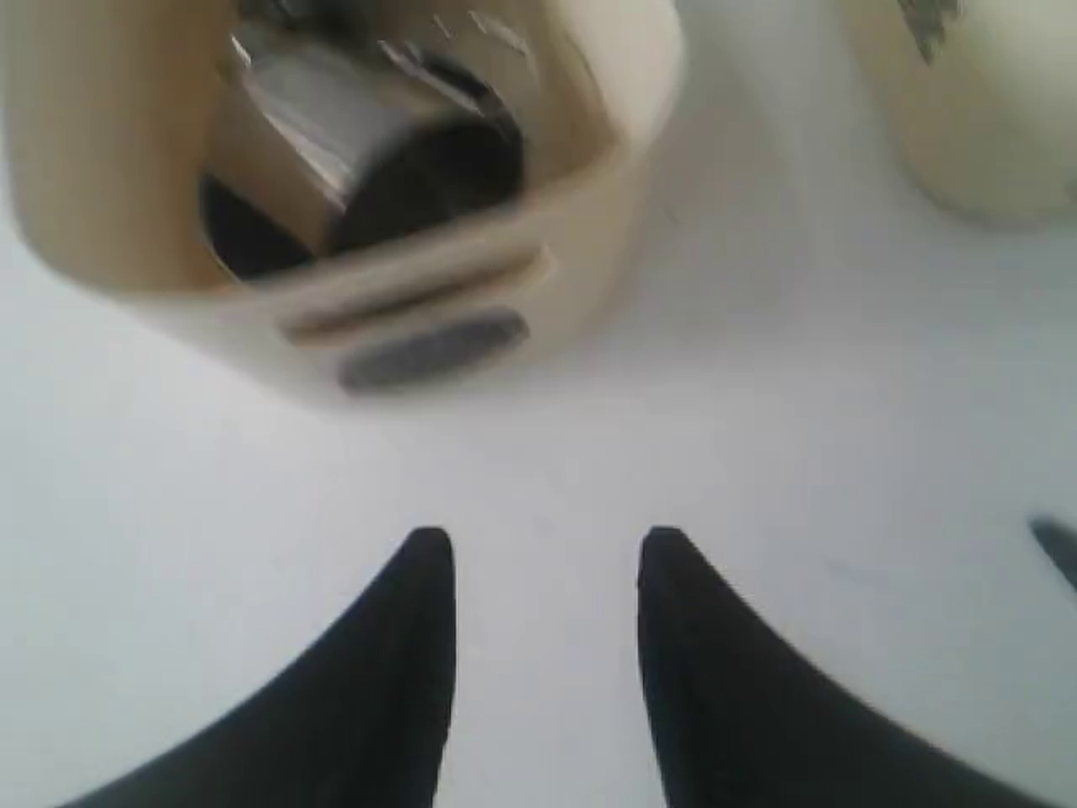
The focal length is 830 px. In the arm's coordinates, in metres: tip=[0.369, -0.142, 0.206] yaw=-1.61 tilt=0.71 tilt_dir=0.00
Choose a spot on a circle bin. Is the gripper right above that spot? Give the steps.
Circle bin: at (113, 85)
Going straight down, the gripper lands at: (555, 638)
Offset right in the picture ≈ -0.152 m
Offset up in the picture ≈ 0.179 m
Picture right, in the arm's axes = (cos(yaw), sin(yaw)) = (cos(-1.61), sin(-1.61)) = (-0.039, -0.999)
Picture up, in the arm's axes = (-sin(yaw), cos(yaw)) = (0.999, -0.039)
Move = offset right * picture right + offset up * picture up = -0.152 * (-0.039, -0.999) + 0.179 * (0.999, -0.039) = (0.185, 0.145) m
Goal = tip + move = (0.369, -0.142) + (0.185, 0.145) = (0.554, 0.003) m
Distance to move = sqrt(0.185^2 + 0.145^2) = 0.235 m
Lined up (within 0.02 m)? 0.235 >= 0.02, so no
